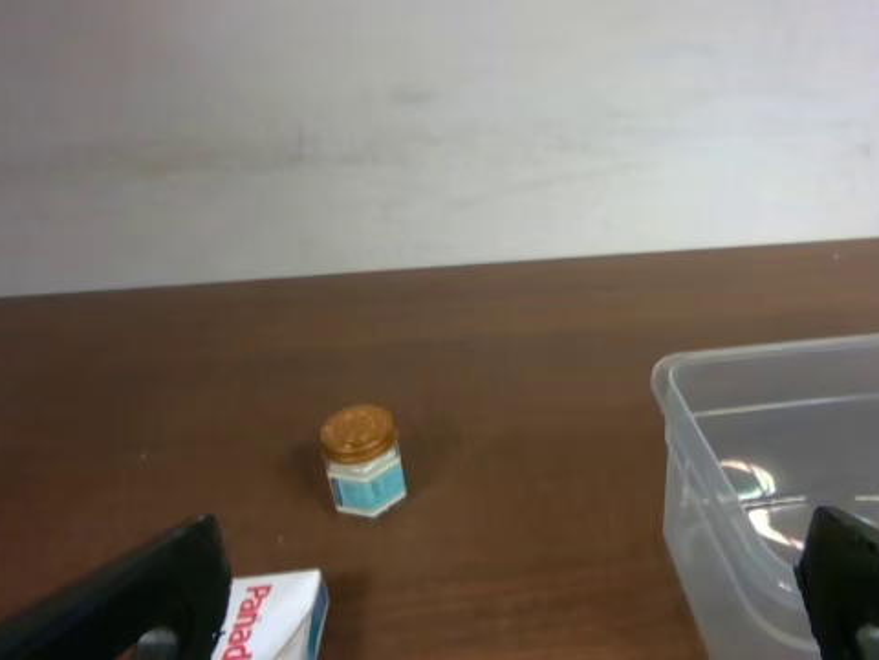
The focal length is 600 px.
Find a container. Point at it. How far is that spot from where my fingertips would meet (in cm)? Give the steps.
Where the fingertips would meet: at (514, 541), depth ≈ 9.5 cm
Container: at (361, 437), depth ≈ 30.7 cm
Ahead = object depth - fingertip depth = 30.7 - 9.5 = 21.2 cm
Right of the fingertips ≈ -8.1 cm
Down from the fingertips ≈ 2.1 cm
Total distance = √(ahead² + right² + down²) = √(21.2² + (-8.1)² + 2.1²) = 22.8 cm
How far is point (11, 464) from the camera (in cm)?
37.3
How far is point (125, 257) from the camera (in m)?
0.593
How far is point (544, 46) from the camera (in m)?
0.536
